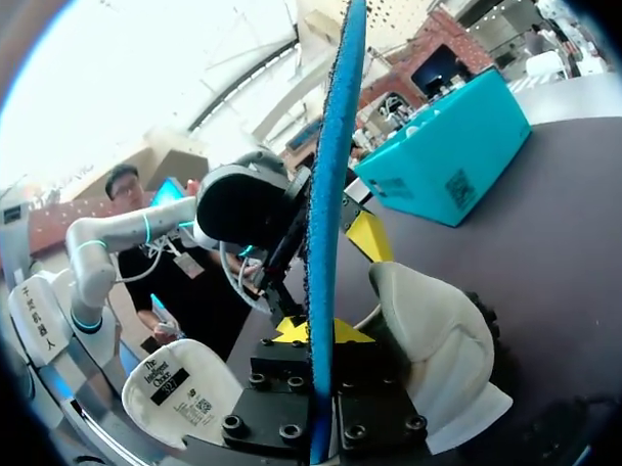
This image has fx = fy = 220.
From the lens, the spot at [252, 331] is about 59.3 centimetres away.
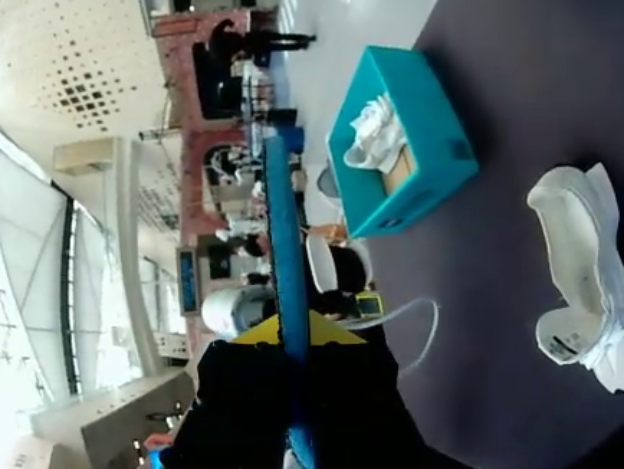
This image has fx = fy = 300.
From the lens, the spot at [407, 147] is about 68.4 centimetres away.
